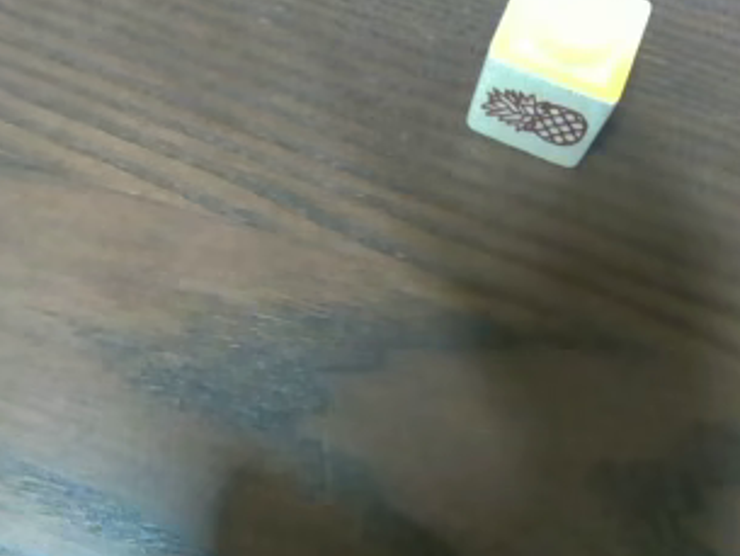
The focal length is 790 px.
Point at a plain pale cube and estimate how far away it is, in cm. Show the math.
Pixel: (573, 20)
Opposite edges: (492, 39), (621, 89)
Size in the image = √((621 − 492)² + (89 − 39)²) = 138 px
Real size ≈ 3.0 cm
Distance = focal length × real size / size in the image = 790 × 3.0 / 138 = 17.2 cm
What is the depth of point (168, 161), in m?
0.193
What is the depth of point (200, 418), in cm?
17.5
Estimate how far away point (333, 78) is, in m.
0.201
